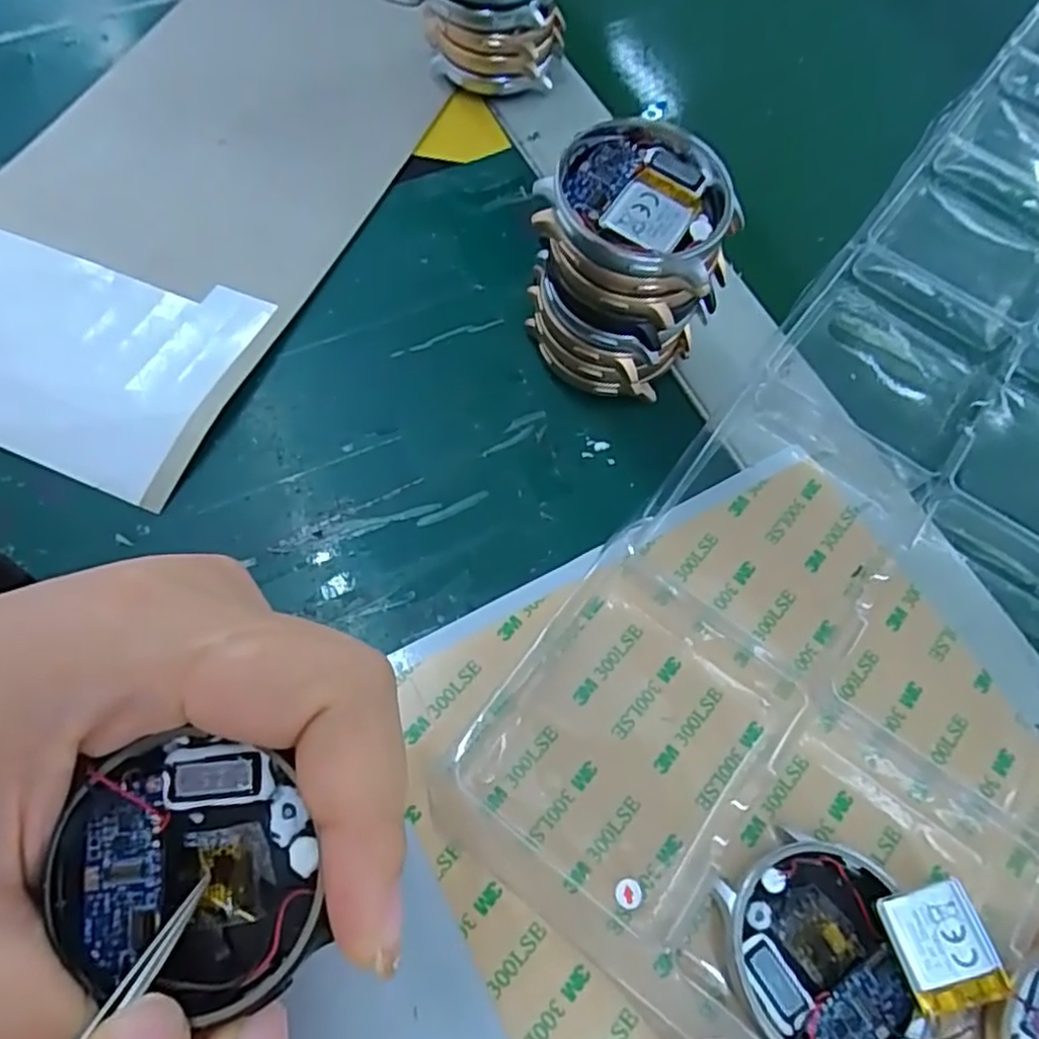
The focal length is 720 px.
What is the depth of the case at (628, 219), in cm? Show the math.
Opposite edges: (565, 147), (734, 232)
Actual size ≈ 4.8 cm
Apparent size = √((734 − 565)² + (232 − 147)²) = 189 px
Distance = focal length × actual size / apparent size = 720 × 4.8 / 189 = 18.3 cm
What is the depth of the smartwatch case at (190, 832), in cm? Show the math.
Opposite edges: (192, 729), (192, 1029)
Actual size ≈ 4.8 cm
Apparent size = 1029 − 729 = 300 px
Distance = focal length × actual size / apparent size = 720 × 4.8 / 300 = 11.5 cm
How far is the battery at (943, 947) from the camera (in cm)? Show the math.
Opposite edges: (919, 888), (972, 1009)
Actual size ≈ 2.8 cm
Apparent size = √((972 − 919)² + (1009 − 888)²) = 132 px
Distance = focal length × actual size / apparent size = 720 × 2.8 / 132 = 15.3 cm
